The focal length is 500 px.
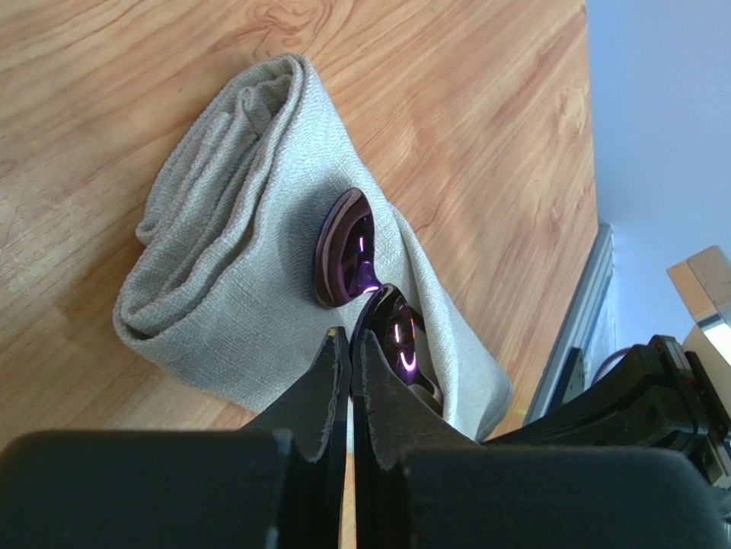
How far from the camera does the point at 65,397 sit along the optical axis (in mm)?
118

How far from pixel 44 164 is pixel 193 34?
56 mm

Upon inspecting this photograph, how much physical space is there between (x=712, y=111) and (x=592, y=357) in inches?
11.91

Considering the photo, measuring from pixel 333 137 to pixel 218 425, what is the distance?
99 millimetres

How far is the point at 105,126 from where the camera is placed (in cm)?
12.0

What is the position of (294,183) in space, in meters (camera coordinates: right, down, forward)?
(-0.021, -0.027, 0.146)

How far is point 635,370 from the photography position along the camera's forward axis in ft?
0.81

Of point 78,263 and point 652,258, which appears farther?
point 652,258

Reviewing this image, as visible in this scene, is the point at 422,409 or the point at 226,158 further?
the point at 226,158

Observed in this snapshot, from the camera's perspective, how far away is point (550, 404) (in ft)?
1.61

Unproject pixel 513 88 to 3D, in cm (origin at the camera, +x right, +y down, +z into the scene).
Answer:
(10.0, -12.6, 33.8)

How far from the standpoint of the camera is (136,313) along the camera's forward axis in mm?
117

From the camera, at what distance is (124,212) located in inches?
4.96

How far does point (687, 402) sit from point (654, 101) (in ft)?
1.38

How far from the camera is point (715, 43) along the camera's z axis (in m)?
0.48

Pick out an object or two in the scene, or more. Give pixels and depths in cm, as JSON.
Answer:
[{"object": "case", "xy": [226, 263], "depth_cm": 13.1}]

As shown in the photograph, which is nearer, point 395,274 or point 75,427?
point 75,427

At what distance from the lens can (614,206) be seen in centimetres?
63.6
